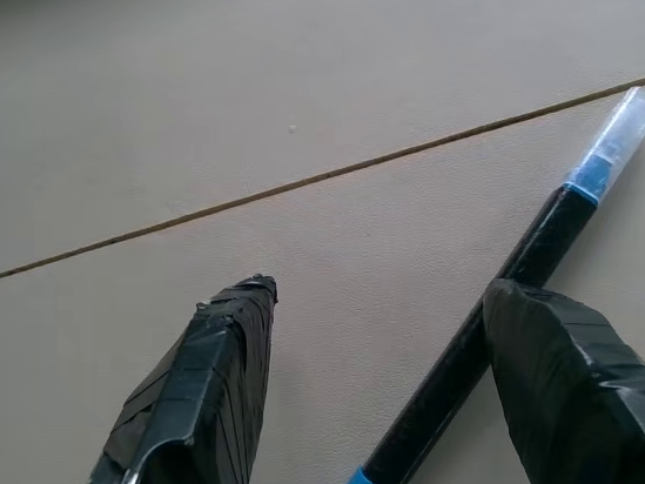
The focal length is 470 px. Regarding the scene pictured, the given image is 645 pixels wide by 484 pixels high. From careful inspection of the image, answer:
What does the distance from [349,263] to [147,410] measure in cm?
7.8

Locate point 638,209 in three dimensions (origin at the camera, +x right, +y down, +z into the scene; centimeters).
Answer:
(8.4, -0.9, 12.0)

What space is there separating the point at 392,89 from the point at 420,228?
0.05 meters

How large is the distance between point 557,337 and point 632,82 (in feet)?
0.35

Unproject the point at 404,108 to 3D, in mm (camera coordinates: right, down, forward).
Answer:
(25, -41, 143)

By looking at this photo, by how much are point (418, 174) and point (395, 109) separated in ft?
0.07

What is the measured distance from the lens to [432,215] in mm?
131

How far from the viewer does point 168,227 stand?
5.76 inches

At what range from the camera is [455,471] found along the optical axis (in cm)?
10.3

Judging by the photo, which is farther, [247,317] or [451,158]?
[451,158]

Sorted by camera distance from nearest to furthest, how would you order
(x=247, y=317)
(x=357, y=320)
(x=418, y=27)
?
1. (x=247, y=317)
2. (x=357, y=320)
3. (x=418, y=27)

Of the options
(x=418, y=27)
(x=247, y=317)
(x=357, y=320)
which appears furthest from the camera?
(x=418, y=27)

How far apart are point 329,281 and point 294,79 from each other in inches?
2.77

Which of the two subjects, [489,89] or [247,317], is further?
[489,89]

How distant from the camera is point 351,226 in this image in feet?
0.44

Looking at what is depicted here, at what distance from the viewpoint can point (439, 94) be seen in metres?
0.14

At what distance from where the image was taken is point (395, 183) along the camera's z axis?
13.6 cm

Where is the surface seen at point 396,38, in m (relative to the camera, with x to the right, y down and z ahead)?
(0.024, -0.067, 0.152)

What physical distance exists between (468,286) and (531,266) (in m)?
0.02

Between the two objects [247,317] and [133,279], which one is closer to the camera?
[247,317]

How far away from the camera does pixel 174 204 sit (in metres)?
0.15

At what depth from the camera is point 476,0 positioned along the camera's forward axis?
0.15 m

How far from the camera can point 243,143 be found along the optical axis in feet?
0.49
